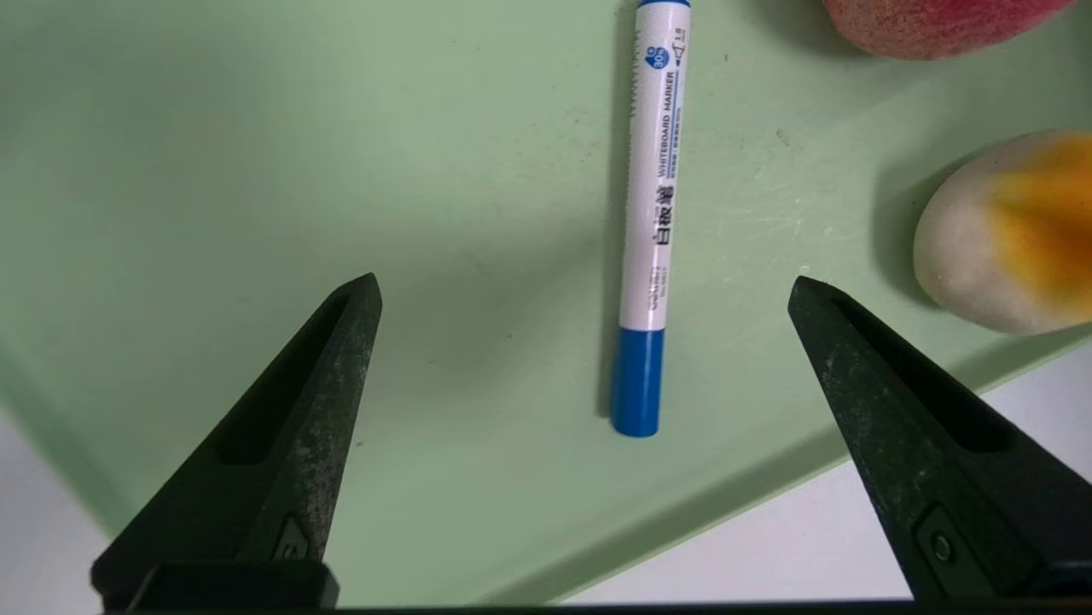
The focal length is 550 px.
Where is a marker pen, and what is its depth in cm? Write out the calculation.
Pixel: (655, 213)
Edge pixels: (627, 216), (673, 219)
Apparent span = sqrt((673 - 627)**2 + (219 - 216)**2) = 46 px
Real span ~ 1.5 cm
Distance = focal length * real span / apparent span = 550 * 1.5 / 46 = 17.9 cm
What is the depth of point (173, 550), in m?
0.063
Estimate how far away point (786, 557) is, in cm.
22.0
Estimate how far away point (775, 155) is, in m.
0.186
